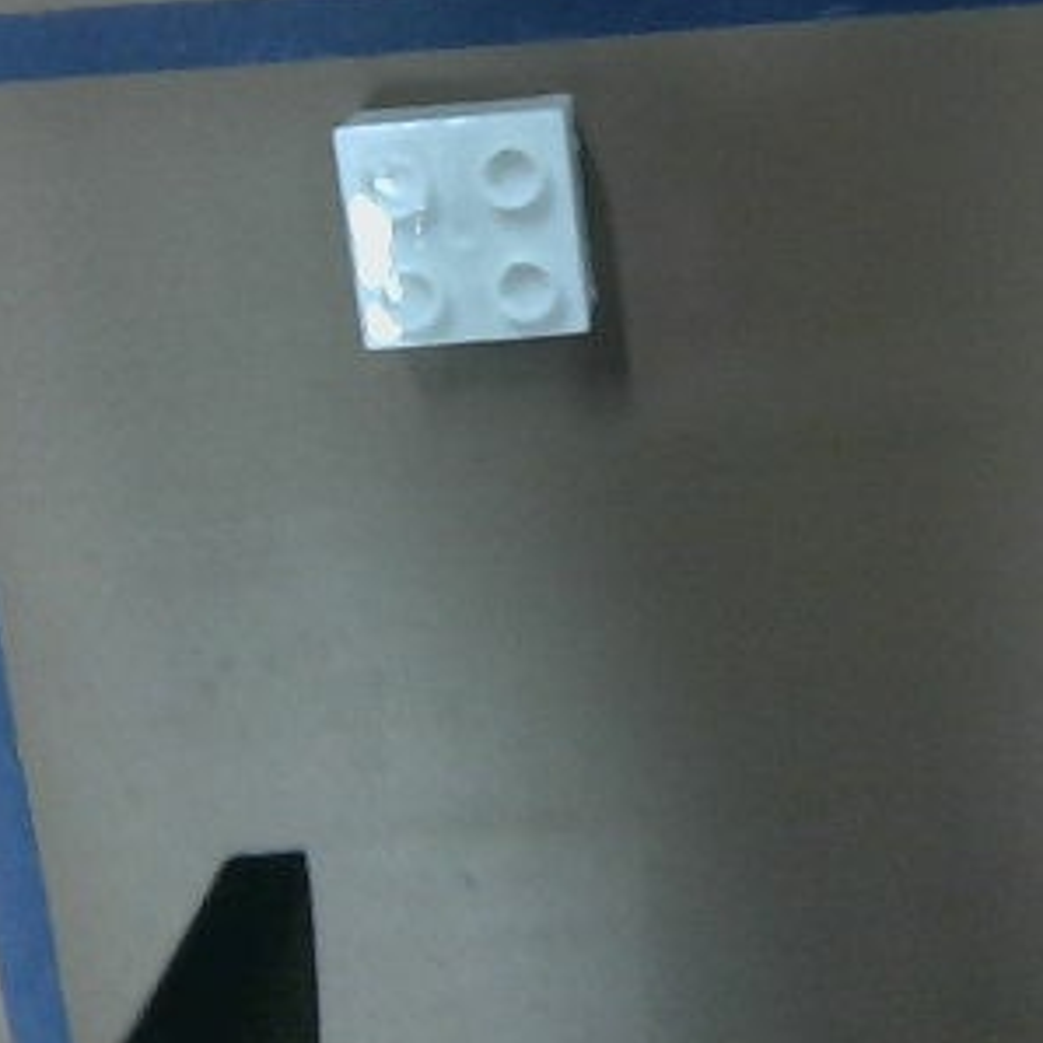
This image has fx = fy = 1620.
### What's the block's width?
around 3cm

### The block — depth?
around 24cm

